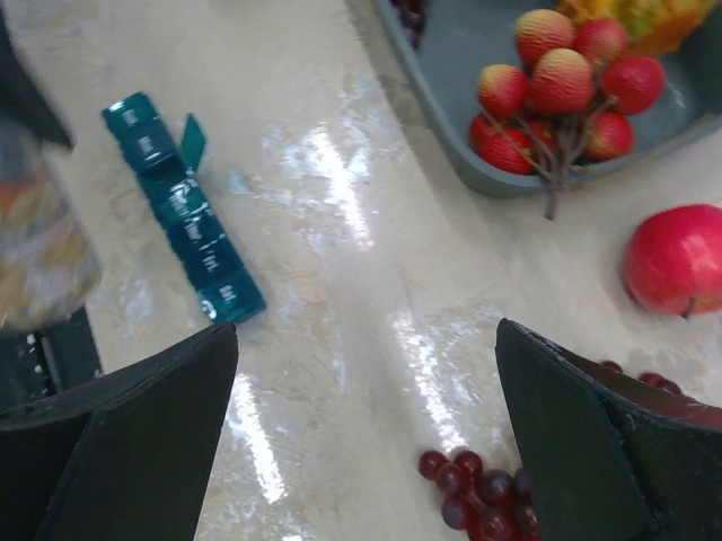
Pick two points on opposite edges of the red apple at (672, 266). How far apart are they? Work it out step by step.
True span ≈ 7.4 cm
Endpoints: (672, 207), (672, 315)
Span in pixels = 315 - 207 = 108 px
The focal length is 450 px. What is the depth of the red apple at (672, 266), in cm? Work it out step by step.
Depth = focal length · true span / span in pixels = 450 · 7.4 / 108 = 30.8 cm
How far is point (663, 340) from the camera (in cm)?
33.4
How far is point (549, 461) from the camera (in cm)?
10.6
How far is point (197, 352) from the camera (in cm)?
11.5
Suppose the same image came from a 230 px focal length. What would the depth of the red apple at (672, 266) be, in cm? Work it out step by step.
Depth = focal length · true span / span in pixels = 230 · 7.4 / 108 = 15.8 cm
